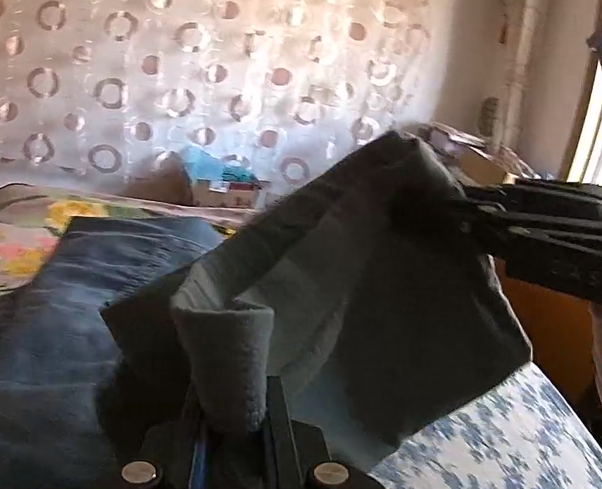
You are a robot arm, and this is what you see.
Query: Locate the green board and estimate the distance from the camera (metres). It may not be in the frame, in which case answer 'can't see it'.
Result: can't see it
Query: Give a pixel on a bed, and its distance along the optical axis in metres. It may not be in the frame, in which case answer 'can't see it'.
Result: (528,487), 0.32 m
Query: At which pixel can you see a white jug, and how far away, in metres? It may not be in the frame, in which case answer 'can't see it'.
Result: can't see it
